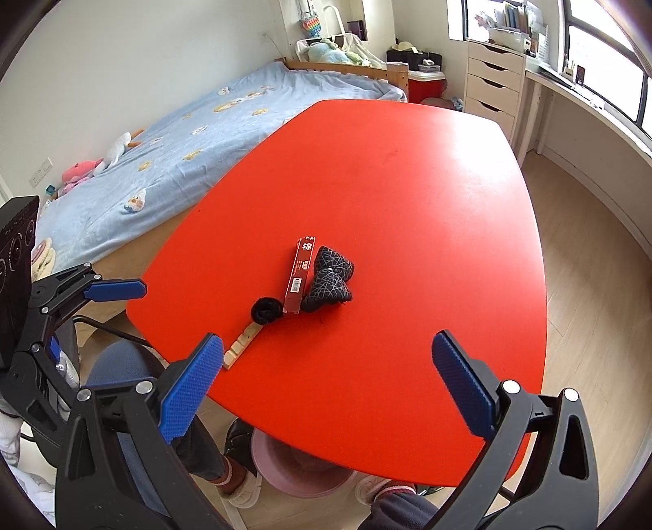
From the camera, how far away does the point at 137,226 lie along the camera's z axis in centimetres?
56.6

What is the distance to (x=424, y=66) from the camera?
1.369 m

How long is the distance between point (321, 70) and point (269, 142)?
96.5 centimetres

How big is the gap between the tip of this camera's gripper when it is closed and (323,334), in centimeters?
10.2

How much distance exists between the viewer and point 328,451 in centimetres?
16.2

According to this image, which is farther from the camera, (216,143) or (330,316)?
(216,143)

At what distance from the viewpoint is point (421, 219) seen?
0.963 feet

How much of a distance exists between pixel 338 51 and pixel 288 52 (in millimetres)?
396

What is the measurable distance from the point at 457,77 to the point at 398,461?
2290 mm

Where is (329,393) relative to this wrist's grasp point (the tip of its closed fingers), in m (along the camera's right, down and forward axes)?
(0.003, 0.073, 0.064)

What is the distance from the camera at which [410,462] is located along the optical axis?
0.145 metres

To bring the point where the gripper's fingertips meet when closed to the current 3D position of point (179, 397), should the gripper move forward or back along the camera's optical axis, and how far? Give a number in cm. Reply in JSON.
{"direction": "back", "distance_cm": 6.1}

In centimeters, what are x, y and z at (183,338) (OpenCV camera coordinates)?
(-15.9, 8.3, 24.1)

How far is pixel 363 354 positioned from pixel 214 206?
323 mm

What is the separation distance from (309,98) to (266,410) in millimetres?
1021

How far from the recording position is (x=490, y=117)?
970mm

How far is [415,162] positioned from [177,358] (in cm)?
43.4

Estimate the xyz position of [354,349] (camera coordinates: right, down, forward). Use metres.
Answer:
(0.026, 0.076, 0.214)

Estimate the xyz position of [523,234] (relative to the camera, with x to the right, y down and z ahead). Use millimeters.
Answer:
(262, -40, 254)

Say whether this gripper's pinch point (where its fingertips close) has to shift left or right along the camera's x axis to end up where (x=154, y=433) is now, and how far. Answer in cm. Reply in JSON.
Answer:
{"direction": "left", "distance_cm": 4.8}

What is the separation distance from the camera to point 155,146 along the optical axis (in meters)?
0.923

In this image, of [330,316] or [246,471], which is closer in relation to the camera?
[330,316]

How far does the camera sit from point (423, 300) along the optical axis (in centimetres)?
23.1

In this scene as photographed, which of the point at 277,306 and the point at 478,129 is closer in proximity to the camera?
the point at 277,306

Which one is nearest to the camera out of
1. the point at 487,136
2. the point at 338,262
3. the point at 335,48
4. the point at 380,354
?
the point at 380,354

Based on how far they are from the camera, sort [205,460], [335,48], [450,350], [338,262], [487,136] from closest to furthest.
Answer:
[450,350] → [338,262] → [205,460] → [487,136] → [335,48]

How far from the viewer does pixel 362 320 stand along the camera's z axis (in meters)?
0.229
